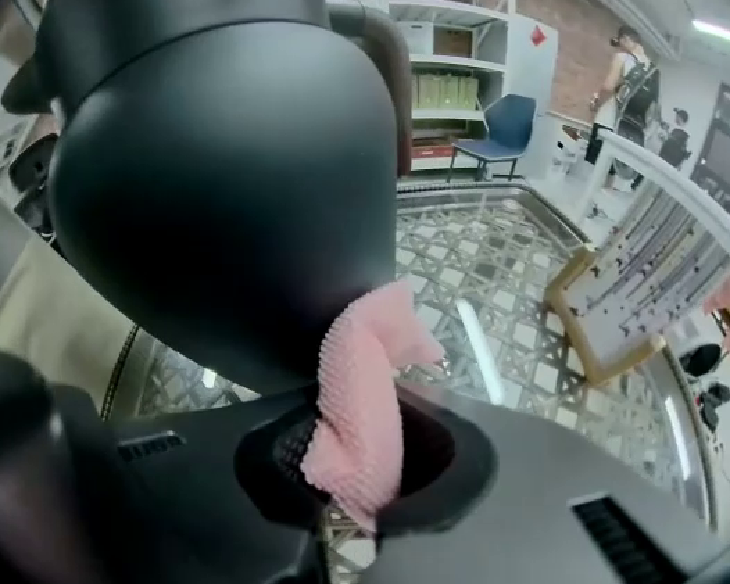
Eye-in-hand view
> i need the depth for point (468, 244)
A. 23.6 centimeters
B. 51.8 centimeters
A.
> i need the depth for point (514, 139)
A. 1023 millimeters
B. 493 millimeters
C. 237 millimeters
A.
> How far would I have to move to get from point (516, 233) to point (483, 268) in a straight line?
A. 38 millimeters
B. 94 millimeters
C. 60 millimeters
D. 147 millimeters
B.
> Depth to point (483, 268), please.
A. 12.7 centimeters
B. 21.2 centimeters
B.
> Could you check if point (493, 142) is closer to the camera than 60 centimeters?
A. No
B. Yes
A.
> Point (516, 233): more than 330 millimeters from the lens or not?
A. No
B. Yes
A.
